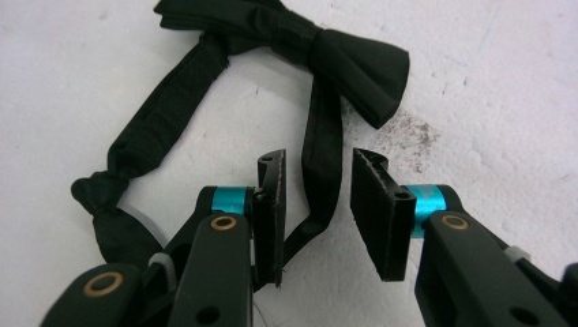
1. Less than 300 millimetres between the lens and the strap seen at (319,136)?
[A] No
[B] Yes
B
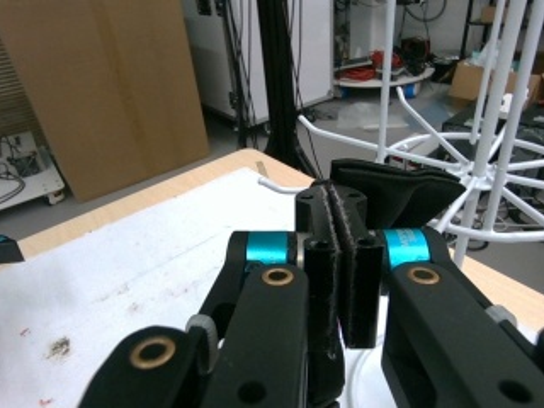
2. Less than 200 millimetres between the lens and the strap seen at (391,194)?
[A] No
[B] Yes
B
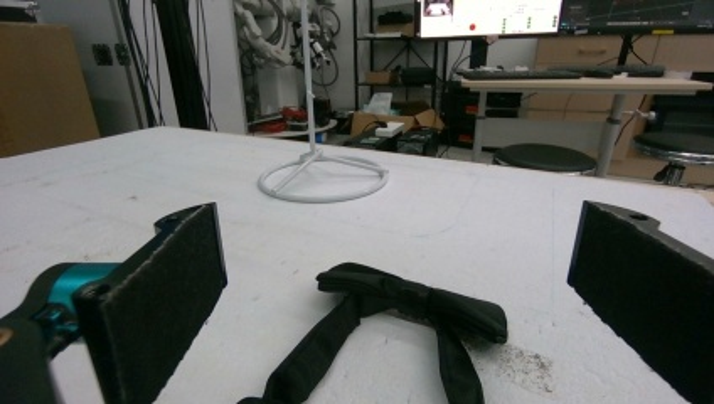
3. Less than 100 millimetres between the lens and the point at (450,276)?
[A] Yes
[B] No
B
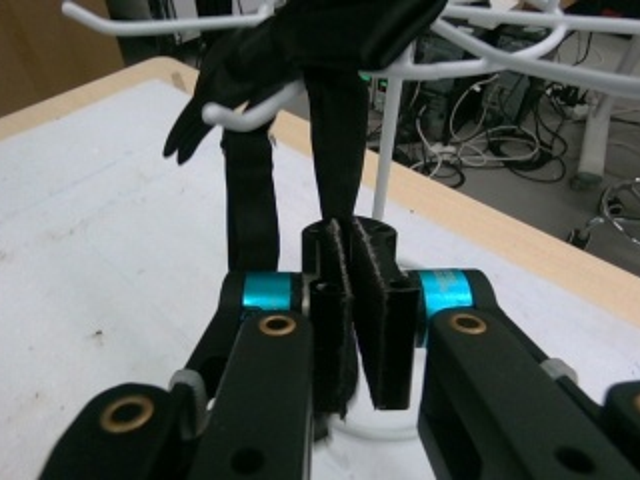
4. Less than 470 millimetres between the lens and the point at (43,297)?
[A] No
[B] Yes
B
